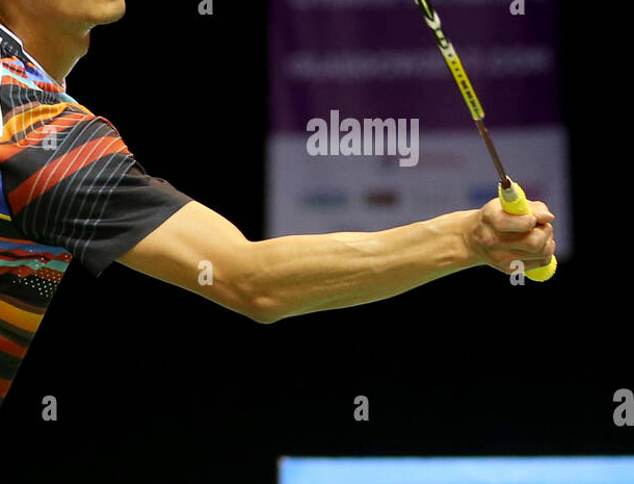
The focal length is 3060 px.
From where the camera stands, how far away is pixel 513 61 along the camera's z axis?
9.05 metres

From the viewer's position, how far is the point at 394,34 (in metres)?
9.14

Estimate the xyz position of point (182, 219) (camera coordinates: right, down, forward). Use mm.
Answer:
(-191, -32, 4347)

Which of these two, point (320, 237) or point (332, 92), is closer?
point (320, 237)

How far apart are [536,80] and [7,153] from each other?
4.81m

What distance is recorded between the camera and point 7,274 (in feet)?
14.9

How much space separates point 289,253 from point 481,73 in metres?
4.73

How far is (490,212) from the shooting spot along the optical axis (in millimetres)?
4286

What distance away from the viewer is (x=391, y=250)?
4394 millimetres

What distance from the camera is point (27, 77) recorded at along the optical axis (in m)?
4.57

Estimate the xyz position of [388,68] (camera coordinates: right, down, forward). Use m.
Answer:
(0.21, -0.52, 9.15)

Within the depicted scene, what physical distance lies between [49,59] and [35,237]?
30.8 inches

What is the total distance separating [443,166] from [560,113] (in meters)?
0.39

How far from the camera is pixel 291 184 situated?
9133 mm

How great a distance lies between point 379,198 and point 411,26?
525 millimetres

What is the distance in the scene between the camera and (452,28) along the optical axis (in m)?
9.09

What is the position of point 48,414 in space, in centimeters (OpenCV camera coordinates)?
(-86, 55, 979)

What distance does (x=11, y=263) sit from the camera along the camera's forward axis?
4544mm

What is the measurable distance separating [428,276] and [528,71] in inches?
185
